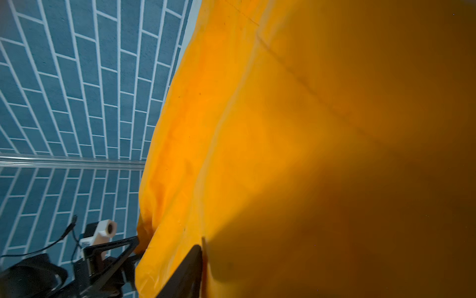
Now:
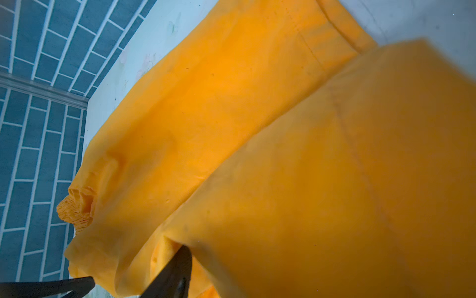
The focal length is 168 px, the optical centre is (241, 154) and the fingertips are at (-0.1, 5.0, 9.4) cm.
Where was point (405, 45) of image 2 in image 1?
out of view
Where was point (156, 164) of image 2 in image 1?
[179, 190]
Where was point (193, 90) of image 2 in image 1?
[189, 115]
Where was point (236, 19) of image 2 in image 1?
[201, 40]
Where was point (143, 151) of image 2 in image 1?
[172, 183]
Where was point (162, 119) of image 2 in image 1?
[176, 148]
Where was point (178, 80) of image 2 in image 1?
[176, 111]
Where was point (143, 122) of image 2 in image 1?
[163, 155]
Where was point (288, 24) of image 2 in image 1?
[239, 17]
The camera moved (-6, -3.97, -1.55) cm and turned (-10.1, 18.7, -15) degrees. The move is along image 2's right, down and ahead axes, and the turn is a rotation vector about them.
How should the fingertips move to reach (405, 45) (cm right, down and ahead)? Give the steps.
Match in image 1: out of view, so can't triangulate
Depth: about 9.8 cm
Right of the camera: about 9.6 cm
Down from the camera: about -6.0 cm
From the fingertips = (right, down, depth) - fingertips = (9.6, -6.0, 9.8) - (-0.1, 5.0, 9.4) = (9.7, -11.0, 0.4) cm
Would closing now pinch that exact spot? no
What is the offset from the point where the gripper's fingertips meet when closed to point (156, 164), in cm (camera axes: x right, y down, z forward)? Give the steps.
Match in image 1: (179, 190)
Lens distortion: small
Without the rotation = (179, 190) rotated by (10.1, -18.7, 15) degrees = (102, 136)
Disparity in x = 102 - 156 = -54 px
Pixels from centre = 102 - 241 = -139 px
Depth = (focal length * move right - pixels from centre * move ahead) / disparity = (168 * (-6) - (-139) * (-1.55)) / (-54) = (-1008 - 215.45) / (-54) = -1223.45 / (-54) = 22.7 cm
Right of the camera = (x - centre x) * depth / focal length = (156 - 241) * 22.7 / 168 = -11.5 cm
Down from the camera = (y - centre y) * depth / focal length = (164 - 154) * 22.7 / 168 = 1.4 cm
From the fingertips = (right, down, depth) - fingertips = (-11.5, 1.4, 22.7) - (-0.1, 5.0, 9.4) = (-11.4, -3.6, 13.3) cm
Would closing now pinch that exact spot? no
